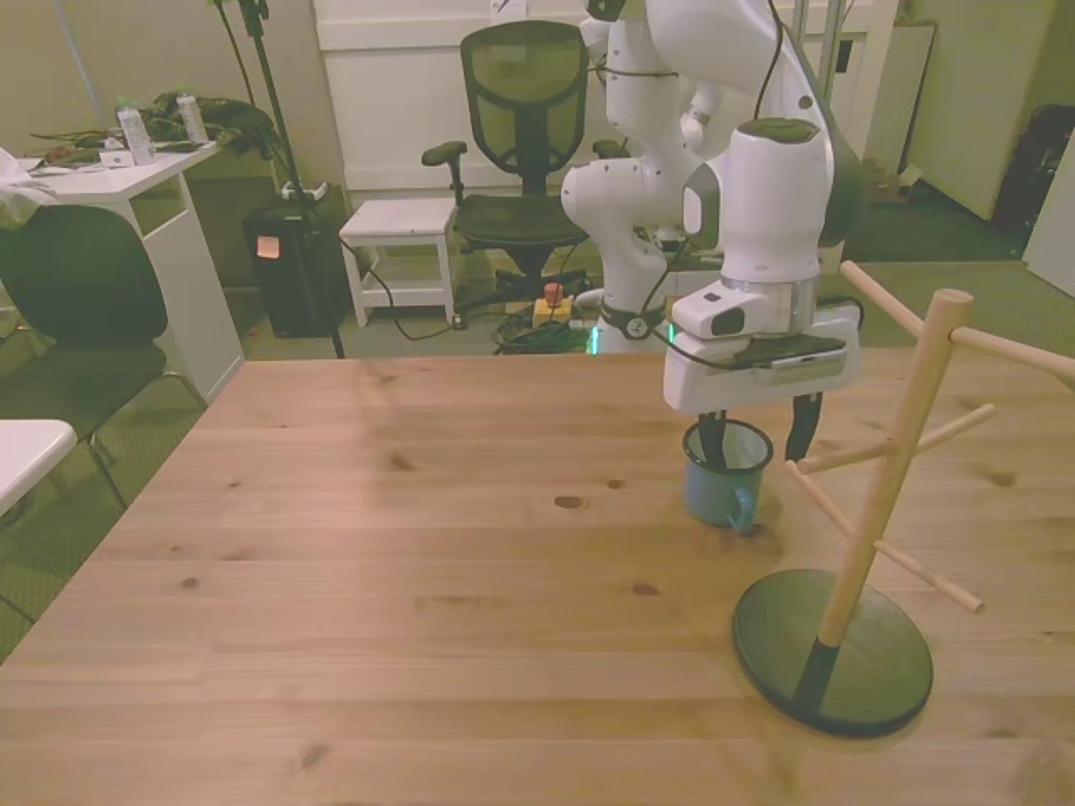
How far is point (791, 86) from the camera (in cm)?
68.1
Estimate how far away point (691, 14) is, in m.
0.682
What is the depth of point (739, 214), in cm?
57.0
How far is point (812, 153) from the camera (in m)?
0.540
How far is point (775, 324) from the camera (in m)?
0.588
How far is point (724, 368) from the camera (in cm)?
62.1
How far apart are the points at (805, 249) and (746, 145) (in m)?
0.102
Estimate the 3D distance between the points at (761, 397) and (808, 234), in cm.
16.0
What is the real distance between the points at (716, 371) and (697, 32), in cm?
36.4
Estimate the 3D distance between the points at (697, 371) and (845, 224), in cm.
21.2
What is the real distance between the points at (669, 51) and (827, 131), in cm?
19.4
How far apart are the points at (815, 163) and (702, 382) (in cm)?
20.7
